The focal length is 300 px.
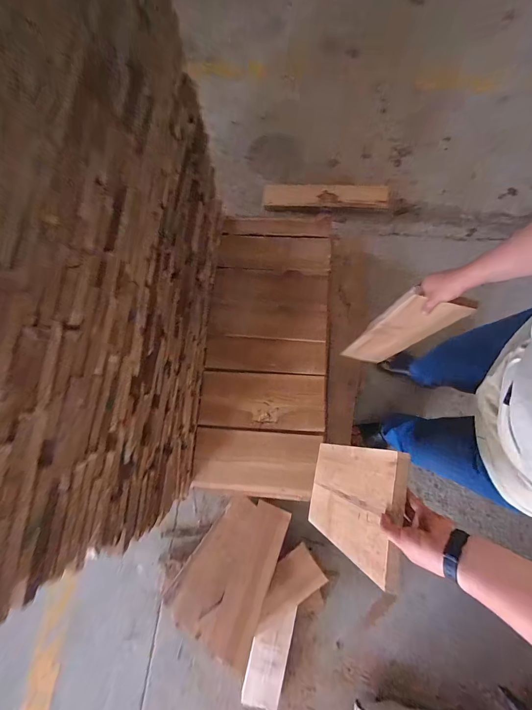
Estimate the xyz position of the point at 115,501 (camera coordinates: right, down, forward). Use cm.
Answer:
(-30.8, 30.0, 60.7)

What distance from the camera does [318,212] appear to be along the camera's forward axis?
5.032ft

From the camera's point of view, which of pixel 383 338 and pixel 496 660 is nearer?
pixel 383 338

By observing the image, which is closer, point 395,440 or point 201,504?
point 395,440

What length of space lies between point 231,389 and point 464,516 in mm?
1069

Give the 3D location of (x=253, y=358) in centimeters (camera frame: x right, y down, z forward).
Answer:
(-4.9, 1.3, 120.7)

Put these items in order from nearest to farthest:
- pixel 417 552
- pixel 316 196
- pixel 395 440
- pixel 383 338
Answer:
pixel 417 552
pixel 383 338
pixel 395 440
pixel 316 196

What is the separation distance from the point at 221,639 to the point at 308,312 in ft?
4.026

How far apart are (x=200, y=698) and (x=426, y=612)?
0.932 meters

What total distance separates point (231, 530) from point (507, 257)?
3.919ft

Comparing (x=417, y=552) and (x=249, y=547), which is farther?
(x=249, y=547)

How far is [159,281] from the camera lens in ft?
2.488

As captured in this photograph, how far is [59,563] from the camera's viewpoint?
466mm

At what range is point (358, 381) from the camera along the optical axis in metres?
1.346

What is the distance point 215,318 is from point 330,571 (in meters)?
1.101

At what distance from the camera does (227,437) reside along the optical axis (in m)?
1.125

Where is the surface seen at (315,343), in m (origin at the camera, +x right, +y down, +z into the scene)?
(0.199, -0.044, 1.190)

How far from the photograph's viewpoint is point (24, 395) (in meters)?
0.379

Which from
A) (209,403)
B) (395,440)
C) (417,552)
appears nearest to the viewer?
(417,552)

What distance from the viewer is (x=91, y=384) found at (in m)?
0.513

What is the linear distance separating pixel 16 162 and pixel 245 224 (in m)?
1.016

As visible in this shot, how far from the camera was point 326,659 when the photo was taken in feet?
3.715

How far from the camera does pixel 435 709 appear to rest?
41.19 inches
